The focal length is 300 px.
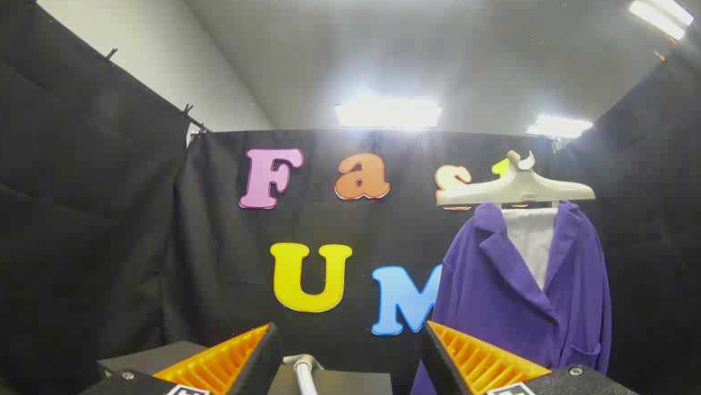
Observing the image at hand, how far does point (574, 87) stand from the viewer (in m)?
1.998

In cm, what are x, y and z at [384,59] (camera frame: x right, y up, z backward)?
(26.4, 123.9, -207.1)

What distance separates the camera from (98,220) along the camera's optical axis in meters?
0.724

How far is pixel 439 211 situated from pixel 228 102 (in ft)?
5.768

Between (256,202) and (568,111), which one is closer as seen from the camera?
(256,202)

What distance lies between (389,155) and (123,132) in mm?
1096

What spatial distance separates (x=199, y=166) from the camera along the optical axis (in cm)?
115.3

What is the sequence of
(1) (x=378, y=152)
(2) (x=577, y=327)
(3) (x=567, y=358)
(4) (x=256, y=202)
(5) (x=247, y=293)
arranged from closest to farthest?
1. (3) (x=567, y=358)
2. (2) (x=577, y=327)
3. (5) (x=247, y=293)
4. (4) (x=256, y=202)
5. (1) (x=378, y=152)

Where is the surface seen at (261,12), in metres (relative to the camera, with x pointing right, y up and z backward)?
(-0.581, 1.395, -1.512)

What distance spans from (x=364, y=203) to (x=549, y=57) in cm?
211.4

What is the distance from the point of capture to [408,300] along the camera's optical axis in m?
1.020

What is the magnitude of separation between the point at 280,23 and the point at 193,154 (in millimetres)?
1251

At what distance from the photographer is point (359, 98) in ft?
8.631

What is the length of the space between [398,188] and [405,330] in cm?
64.1

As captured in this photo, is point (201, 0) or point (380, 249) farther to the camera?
point (201, 0)

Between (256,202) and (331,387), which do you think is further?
(256,202)

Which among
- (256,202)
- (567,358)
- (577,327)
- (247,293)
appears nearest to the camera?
(567,358)

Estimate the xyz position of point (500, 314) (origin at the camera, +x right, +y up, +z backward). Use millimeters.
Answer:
(282, -251, -466)

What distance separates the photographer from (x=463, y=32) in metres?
1.675

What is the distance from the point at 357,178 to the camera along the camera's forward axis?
3.992 ft

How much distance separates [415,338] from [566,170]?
1.082m

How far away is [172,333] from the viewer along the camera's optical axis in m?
0.869

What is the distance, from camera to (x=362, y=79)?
7.679 ft
